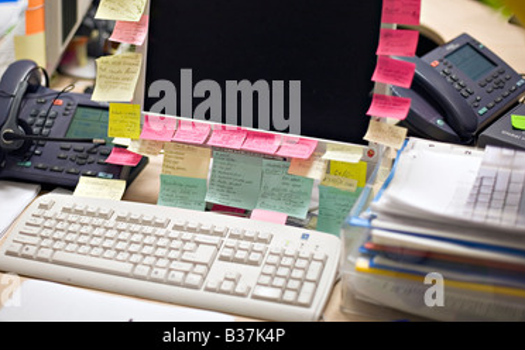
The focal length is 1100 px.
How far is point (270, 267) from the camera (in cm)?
141.1
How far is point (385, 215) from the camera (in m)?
1.35
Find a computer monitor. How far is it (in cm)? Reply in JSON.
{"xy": [264, 27], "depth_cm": 151.9}
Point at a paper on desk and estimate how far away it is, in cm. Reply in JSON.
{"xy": [91, 305], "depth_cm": 139.1}
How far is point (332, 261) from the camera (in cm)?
142.1
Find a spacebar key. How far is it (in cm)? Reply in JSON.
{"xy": [92, 264], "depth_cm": 143.3}
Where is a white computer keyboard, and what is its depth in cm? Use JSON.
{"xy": [175, 256], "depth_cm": 143.7}
